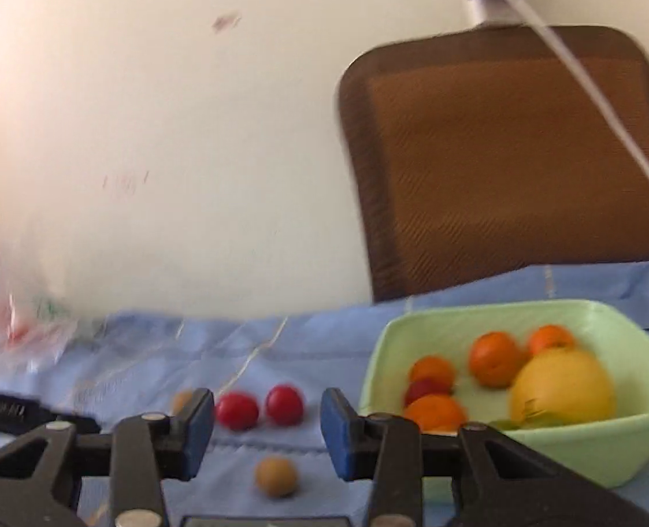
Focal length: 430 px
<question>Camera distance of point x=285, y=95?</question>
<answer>Roughly 47.3 centimetres.</answer>
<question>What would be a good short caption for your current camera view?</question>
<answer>Gripper over a blue cloth with fruit</answer>
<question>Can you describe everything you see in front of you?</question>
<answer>My two dark gripper jaws are open over a table covered with a wrinkled blue cloth, where small round red and brown items lie. To the right is a pale green container holding orange fruits, a larger yellow fruit and a dark red round item, and a clear plastic bag sits at the left. Behind the table are a brown chair back and a plain off-white wall.</answer>
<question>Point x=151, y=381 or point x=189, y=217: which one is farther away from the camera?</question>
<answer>Farther: point x=189, y=217</answer>
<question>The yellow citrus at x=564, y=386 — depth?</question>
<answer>Roughly 18.0 centimetres.</answer>
